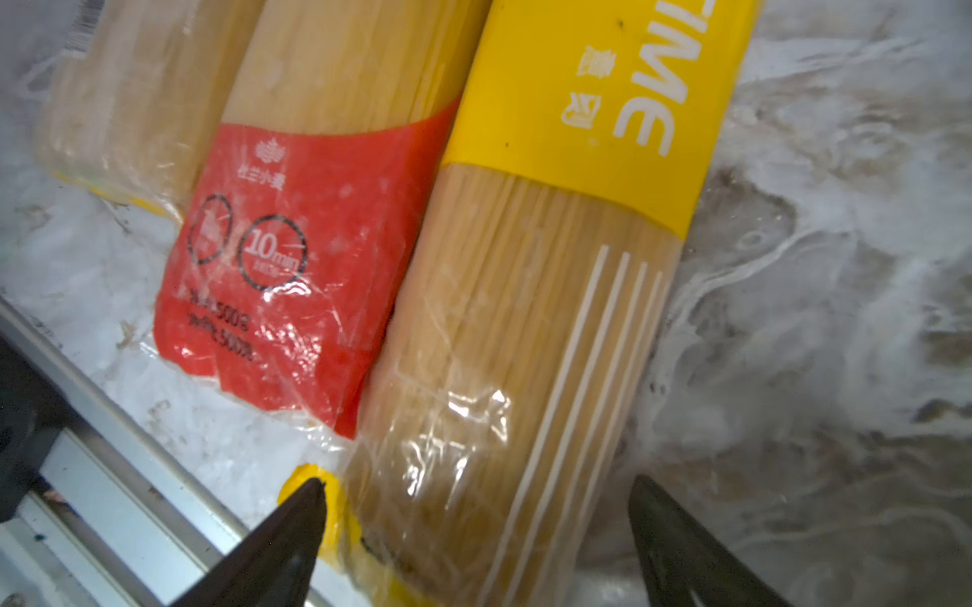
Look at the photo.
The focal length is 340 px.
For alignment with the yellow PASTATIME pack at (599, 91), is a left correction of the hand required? No
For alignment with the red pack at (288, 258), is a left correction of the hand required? Yes
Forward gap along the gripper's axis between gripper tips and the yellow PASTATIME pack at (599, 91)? 4.3 cm more.
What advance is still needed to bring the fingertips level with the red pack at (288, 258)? 3.2 cm more.
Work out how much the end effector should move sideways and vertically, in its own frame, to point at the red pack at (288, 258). It's 5.4 cm to the left and 5.3 cm up.
